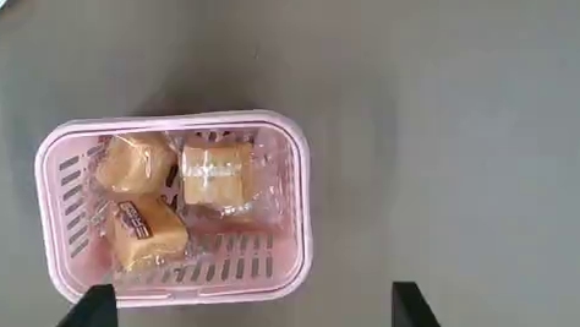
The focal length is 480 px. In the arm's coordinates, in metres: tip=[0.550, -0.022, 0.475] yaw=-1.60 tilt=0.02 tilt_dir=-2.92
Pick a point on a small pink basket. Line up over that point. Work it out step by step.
Small pink basket: pixel (242, 265)
Spot straight below the gripper: (274, 128)
Error right in the picture ≈ -0.041 m
Error up in the picture ≈ -0.174 m
Picture right, in the arm's axes = (cos(yaw), sin(yaw)) = (cos(-1.60), sin(-1.60)) = (-0.029, -1.000)
Picture up, in the arm's axes = (-sin(yaw), cos(yaw)) = (1.000, -0.029)
Move = error right · picture right + error up · picture up = -0.041 · (-0.029, -1.000) + (-0.174) · (1.000, -0.029) = (-0.173, 0.046) m
New position = tip + move = (0.550, -0.022) + (-0.173, 0.046) = (0.377, 0.024) m
Length of the move = √((-0.173)² + 0.046²) = 0.179 m
Lined up before the move (within 0.02 m)? 0.179 ≥ 0.02, so no
